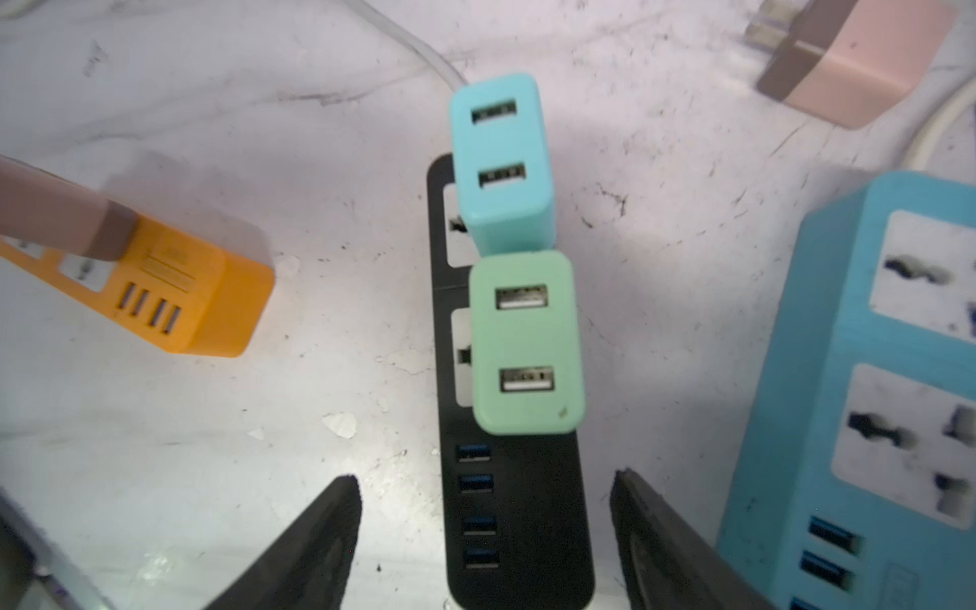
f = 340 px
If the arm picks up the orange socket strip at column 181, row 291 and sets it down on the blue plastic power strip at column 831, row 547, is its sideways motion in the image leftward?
no
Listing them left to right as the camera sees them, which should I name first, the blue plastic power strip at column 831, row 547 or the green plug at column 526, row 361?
the green plug
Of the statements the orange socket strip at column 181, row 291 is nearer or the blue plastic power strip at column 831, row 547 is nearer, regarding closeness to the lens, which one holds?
the blue plastic power strip is nearer
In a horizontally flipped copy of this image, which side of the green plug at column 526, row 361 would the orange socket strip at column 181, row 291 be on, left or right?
right
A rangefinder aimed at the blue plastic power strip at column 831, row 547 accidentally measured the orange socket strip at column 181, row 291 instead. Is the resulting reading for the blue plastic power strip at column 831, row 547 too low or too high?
too high
